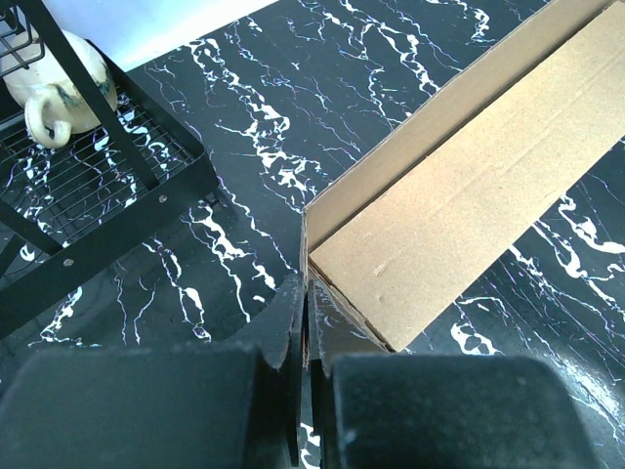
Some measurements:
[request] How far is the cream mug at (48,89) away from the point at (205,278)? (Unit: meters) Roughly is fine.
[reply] 0.26 m
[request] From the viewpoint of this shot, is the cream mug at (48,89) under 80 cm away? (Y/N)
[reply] Y
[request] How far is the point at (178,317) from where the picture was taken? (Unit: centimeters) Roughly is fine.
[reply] 36 cm
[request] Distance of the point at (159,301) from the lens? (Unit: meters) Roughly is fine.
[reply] 0.37 m
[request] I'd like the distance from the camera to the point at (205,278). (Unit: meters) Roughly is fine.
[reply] 0.38 m
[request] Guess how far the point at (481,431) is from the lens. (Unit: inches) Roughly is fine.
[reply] 1 in
